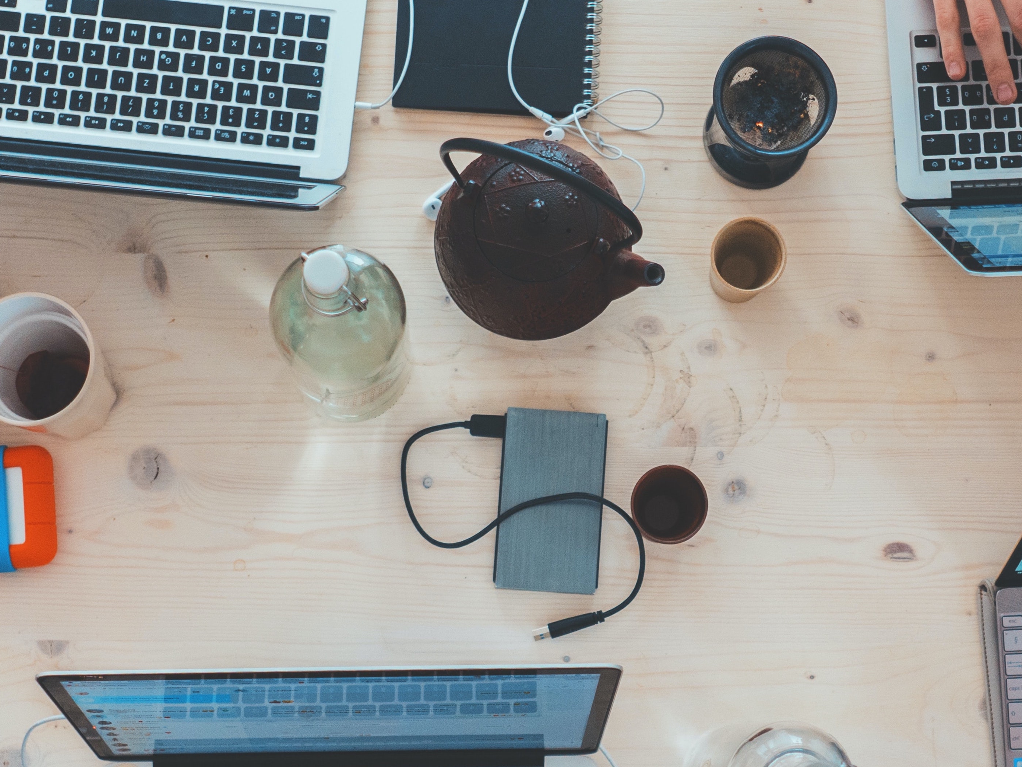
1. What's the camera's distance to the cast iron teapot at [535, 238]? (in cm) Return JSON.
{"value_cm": 65}
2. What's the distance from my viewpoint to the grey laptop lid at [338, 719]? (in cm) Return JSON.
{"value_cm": 74}
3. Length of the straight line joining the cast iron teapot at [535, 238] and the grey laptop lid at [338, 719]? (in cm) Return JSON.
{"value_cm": 32}
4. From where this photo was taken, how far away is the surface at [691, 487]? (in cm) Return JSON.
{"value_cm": 82}
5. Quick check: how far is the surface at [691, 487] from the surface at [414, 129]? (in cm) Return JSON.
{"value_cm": 32}
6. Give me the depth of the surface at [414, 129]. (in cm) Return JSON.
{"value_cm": 86}
